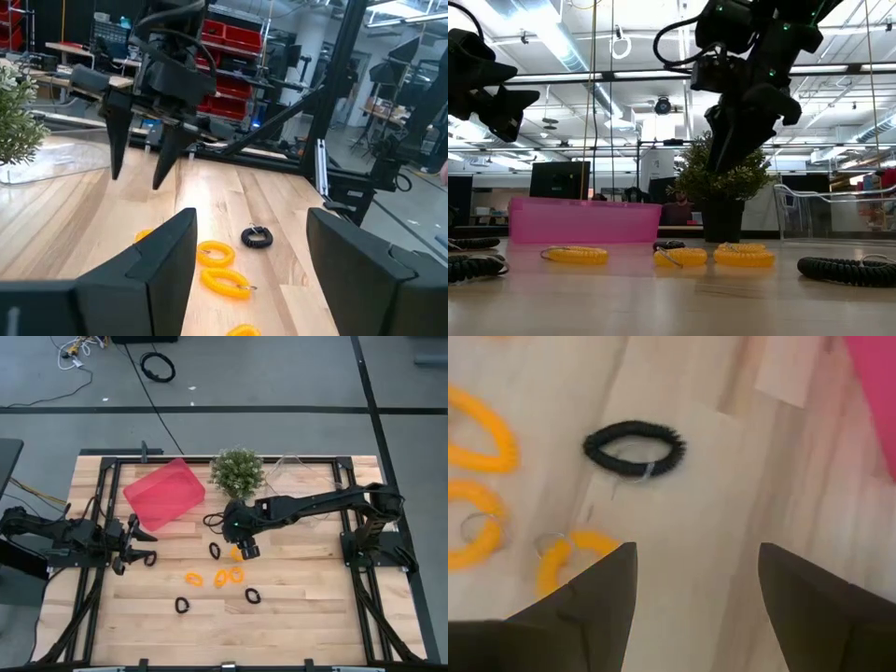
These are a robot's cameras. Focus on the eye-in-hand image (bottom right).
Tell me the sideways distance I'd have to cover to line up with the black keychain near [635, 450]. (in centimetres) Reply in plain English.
The horizontal offset in the image from the tool tip to the black keychain near [635, 450] is 3 cm to the left.
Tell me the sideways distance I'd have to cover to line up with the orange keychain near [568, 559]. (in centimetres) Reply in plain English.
The horizontal offset in the image from the tool tip to the orange keychain near [568, 559] is 7 cm to the left.
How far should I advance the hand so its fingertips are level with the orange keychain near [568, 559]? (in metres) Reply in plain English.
Along where the gripper points, the separation between its tips and the orange keychain near [568, 559] is 0.07 m.
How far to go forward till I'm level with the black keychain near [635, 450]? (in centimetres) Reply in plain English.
To be level with the black keychain near [635, 450], the gripper must still advance 11 cm.
